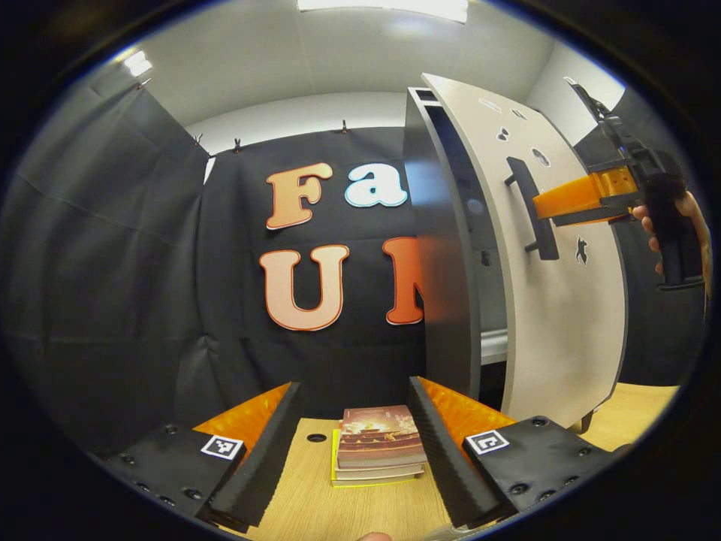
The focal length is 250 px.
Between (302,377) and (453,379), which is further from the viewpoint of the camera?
(302,377)

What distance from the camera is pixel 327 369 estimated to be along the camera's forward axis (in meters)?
0.689

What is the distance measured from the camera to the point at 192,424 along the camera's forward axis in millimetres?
479

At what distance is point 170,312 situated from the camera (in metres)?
0.587

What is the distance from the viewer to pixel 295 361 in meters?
0.707

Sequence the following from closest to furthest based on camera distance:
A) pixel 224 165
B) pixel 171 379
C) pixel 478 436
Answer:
pixel 478 436 → pixel 171 379 → pixel 224 165

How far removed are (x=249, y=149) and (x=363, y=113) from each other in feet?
3.933

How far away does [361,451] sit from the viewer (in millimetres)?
327

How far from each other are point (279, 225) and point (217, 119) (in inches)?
77.92

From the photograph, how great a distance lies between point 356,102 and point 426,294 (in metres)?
2.038

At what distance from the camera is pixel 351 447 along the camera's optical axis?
1.118ft

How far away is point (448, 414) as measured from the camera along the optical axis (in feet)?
0.301

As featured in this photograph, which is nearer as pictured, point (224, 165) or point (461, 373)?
point (461, 373)

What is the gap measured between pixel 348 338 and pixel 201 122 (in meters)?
2.577

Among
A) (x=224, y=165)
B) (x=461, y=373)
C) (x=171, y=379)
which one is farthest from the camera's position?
(x=224, y=165)

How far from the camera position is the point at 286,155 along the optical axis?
2.955 feet

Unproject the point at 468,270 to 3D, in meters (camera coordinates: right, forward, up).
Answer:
(0.139, 0.289, 0.000)

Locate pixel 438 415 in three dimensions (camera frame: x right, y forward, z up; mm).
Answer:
(38, 91, -79)

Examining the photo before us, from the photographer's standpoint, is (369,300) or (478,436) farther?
(369,300)

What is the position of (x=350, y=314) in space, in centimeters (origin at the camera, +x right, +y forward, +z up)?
(-3.0, 70.4, -14.9)

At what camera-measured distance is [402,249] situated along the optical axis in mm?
711

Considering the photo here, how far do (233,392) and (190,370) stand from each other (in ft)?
0.617

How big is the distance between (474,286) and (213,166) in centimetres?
118.3
